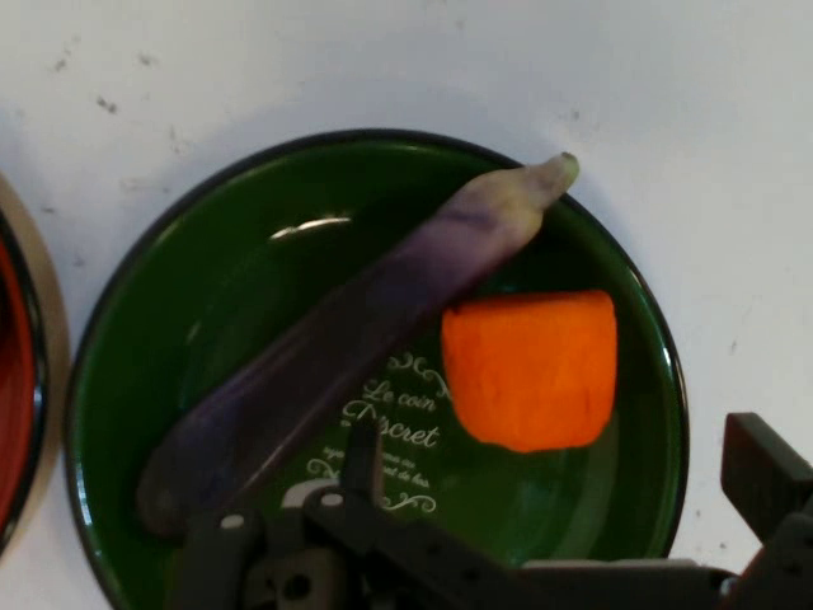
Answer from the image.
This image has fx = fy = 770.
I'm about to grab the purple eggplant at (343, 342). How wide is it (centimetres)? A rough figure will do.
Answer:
3cm
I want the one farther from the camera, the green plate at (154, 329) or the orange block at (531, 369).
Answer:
the green plate
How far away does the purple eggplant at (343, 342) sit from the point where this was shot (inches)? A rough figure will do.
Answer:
10in
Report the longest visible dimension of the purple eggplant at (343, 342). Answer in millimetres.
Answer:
192mm
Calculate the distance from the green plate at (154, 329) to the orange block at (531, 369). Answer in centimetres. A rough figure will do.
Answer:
14cm
